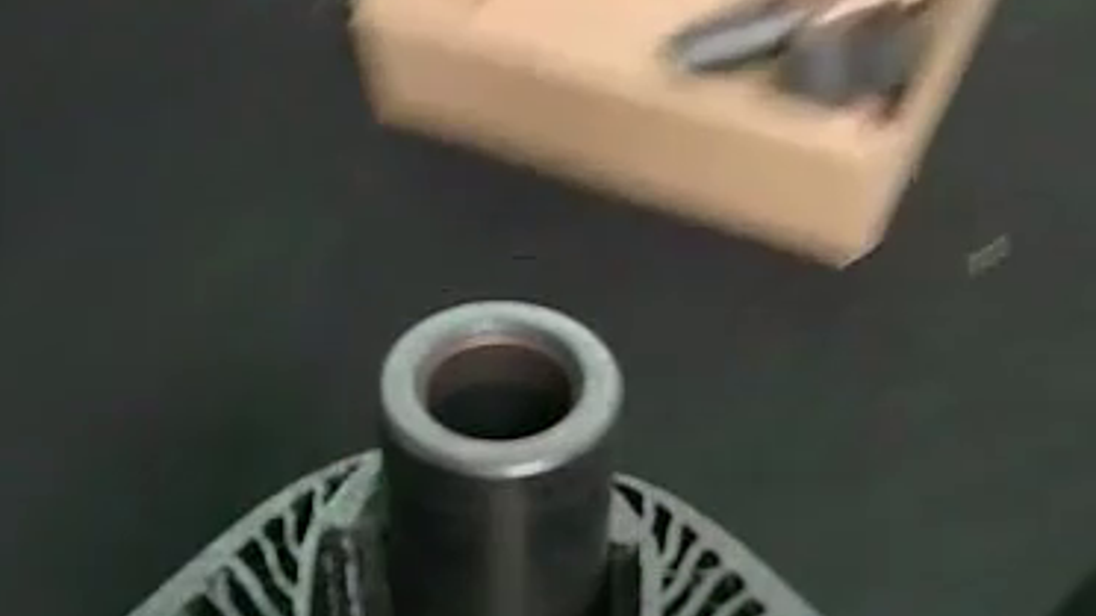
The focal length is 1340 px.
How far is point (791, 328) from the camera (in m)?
0.340
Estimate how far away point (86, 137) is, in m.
0.421
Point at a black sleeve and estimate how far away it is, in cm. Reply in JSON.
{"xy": [499, 487], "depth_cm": 10.3}
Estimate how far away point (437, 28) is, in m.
0.373
